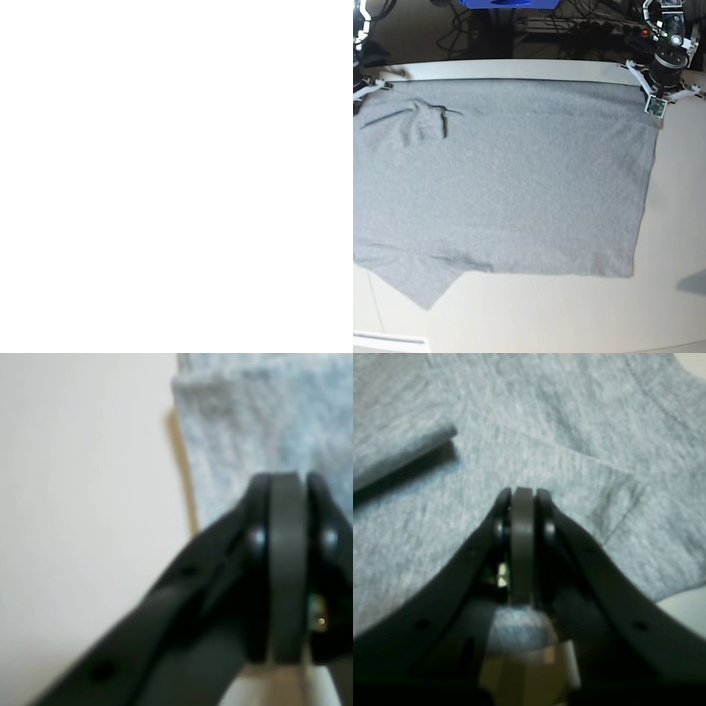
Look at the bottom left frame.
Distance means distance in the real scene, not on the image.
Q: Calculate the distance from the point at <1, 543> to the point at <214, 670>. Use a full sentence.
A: The point at <1, 543> and the point at <214, 670> are 0.143m apart.
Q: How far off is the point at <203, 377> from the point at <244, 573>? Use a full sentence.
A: The straight-line distance between the point at <244, 573> and the point at <203, 377> is 0.077m.
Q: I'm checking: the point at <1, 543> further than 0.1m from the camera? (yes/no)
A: yes
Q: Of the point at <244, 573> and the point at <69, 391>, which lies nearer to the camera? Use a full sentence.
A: Out of the point at <244, 573> and the point at <69, 391>, closest to the camera is the point at <244, 573>.
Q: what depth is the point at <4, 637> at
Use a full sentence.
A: The camera's distance to the point at <4, 637> comes out to 0.212m.
